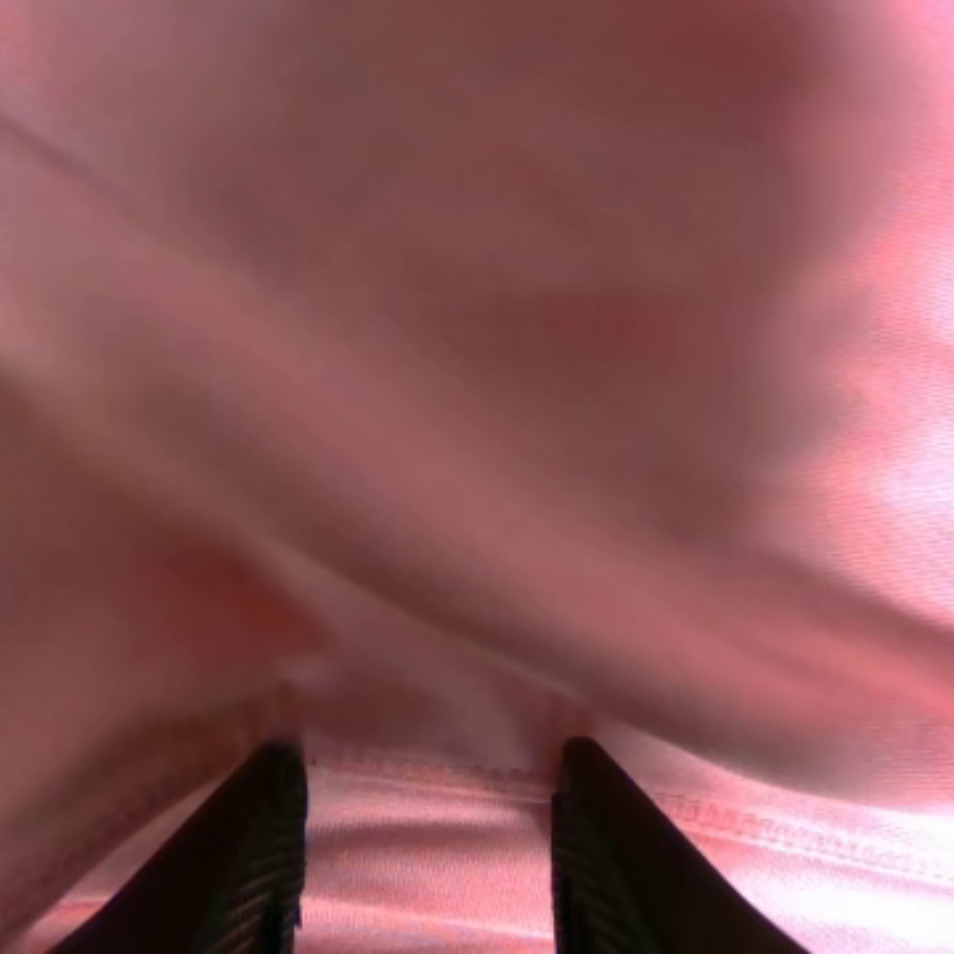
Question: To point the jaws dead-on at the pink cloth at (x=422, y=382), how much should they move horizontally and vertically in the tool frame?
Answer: Needs 0.1 inches to the right and 1.7 inches up to point at the pink cloth.

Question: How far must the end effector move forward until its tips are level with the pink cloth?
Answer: 0.5 inches forward.

